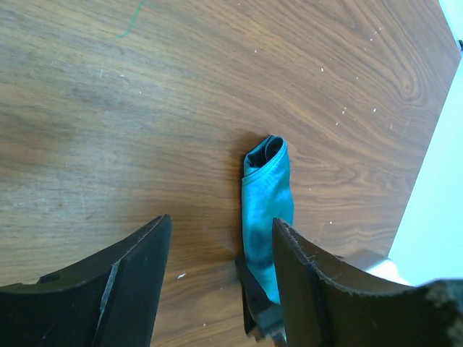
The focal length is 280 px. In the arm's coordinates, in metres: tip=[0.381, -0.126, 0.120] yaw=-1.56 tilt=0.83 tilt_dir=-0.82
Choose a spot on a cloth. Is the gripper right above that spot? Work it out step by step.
Cloth: pixel (265, 191)
Going straight down, the gripper lands at: (141, 173)
Offset right in the image ≈ 0.121 m
Offset up in the image ≈ -0.037 m
Image right, in the arm's axes = (cos(yaw), sin(yaw)) = (cos(-1.56), sin(-1.56)) = (0.011, -1.000)
Image up, in the arm's axes = (-sin(yaw), cos(yaw)) = (1.000, 0.011)
Move = offset right × image right + offset up × image up = 0.121 × (0.011, -1.000) + (-0.037) × (1.000, 0.011) = (-0.036, -0.121) m
Goal = tip + move = (0.381, -0.126) + (-0.036, -0.121) = (0.345, -0.247) m
Distance to move = √((-0.036)² + (-0.121)²) = 0.126 m
Lined up (within 0.02 m)? 0.126 ≥ 0.02, so no
